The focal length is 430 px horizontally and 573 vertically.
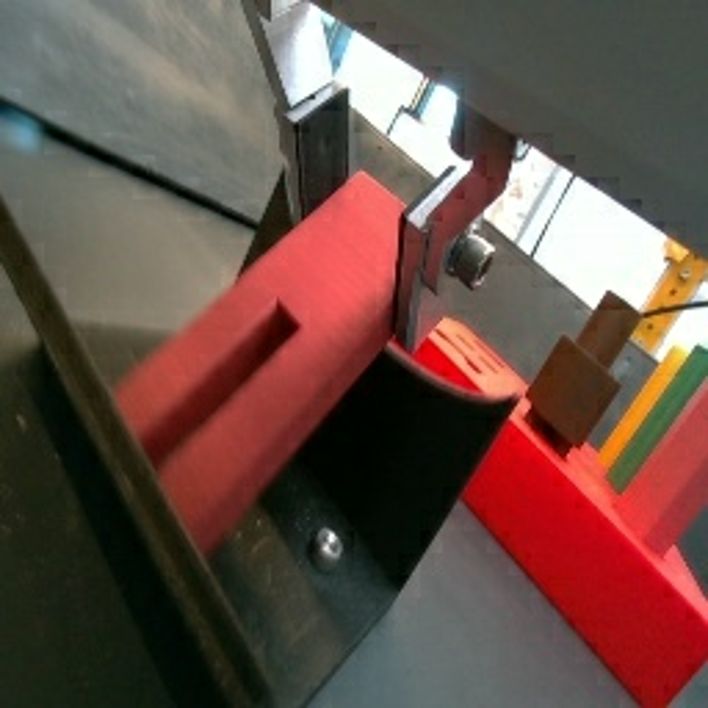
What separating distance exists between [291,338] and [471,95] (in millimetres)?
65

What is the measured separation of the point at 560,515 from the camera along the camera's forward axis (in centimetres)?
25.0

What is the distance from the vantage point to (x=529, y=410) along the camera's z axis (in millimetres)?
295

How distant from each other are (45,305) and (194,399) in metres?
0.038

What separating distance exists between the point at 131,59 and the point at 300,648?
34.0cm

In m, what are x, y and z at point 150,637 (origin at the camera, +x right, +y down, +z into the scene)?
(-0.045, 0.049, 0.099)

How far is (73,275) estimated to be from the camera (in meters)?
0.181

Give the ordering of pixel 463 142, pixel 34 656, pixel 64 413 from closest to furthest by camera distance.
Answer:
pixel 34 656 < pixel 463 142 < pixel 64 413

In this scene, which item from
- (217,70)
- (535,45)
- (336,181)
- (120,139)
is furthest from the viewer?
(217,70)

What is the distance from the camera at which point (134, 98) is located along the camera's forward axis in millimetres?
318

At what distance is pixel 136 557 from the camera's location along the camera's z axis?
0.364 feet

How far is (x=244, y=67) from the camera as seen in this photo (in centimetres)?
44.1

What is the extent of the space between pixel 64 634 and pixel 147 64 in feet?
1.109

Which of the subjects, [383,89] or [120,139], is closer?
[120,139]

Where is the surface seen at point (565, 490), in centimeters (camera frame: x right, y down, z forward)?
(12.7, 6.0, 24.9)

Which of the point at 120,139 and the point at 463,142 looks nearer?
the point at 463,142

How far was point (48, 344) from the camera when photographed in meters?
0.091

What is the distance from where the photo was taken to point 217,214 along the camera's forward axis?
384 millimetres

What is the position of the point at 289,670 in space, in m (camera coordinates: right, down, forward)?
(-0.014, 0.059, 0.107)

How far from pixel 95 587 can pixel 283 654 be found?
0.153 feet

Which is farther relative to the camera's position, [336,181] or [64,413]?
[336,181]

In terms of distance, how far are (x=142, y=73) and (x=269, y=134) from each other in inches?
6.17

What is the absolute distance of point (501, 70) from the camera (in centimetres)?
6.6
